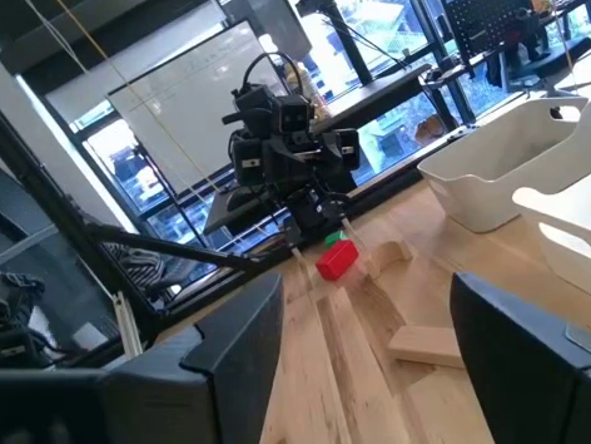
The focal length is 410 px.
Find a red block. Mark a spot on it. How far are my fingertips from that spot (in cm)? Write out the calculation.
Where the fingertips would meet: pixel (372, 289), depth ~ 10.9 cm
Red block: pixel (338, 260), depth ~ 59.1 cm
Forward = object depth - fingertip depth = 59.1 - 10.9 = 48.2 cm
Right of the fingertips ~ -0.3 cm
Down from the fingertips ~ 4.0 cm
Straight-line distance = sqrt(forward**2 + right**2 + down**2) = sqrt(48.2**2 + (-0.3)**2 + 4.0**2) = 48.4 cm
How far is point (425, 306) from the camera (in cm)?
42.3
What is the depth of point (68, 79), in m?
3.08
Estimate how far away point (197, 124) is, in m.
2.94
